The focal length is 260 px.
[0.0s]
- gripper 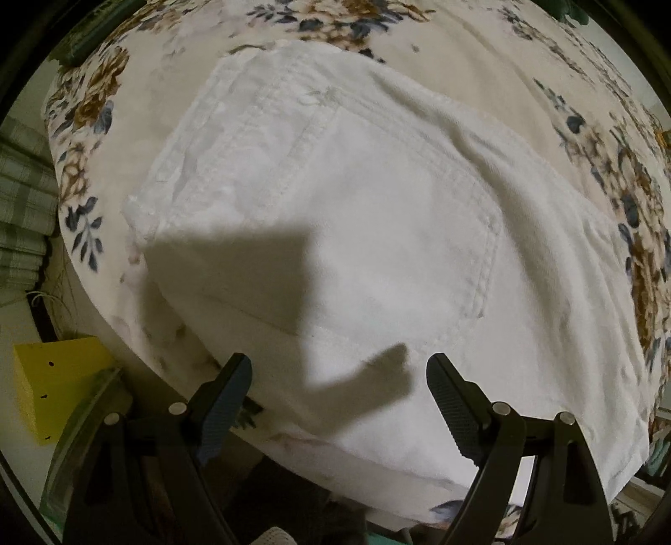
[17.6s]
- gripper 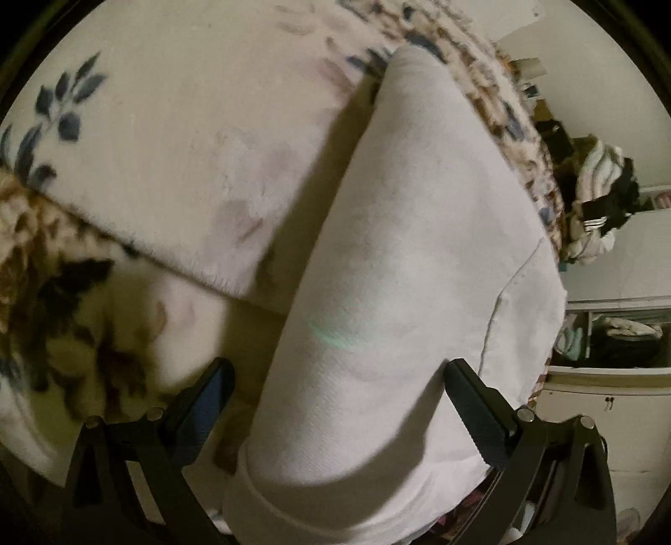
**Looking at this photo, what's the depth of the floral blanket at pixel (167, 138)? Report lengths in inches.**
3.0 inches

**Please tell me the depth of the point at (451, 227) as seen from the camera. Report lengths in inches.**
3.4 inches

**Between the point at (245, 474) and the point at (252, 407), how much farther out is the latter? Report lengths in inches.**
1.3 inches

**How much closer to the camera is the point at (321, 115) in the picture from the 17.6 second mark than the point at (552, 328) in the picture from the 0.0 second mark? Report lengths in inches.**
1.9 inches

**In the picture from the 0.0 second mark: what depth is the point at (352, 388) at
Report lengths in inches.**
5.0 inches

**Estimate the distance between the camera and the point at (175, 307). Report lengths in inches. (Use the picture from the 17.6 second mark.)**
3.6 inches

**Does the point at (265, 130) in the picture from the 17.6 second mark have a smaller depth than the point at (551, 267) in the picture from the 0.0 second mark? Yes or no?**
yes

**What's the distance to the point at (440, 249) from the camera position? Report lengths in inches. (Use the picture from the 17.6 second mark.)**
3.4 inches

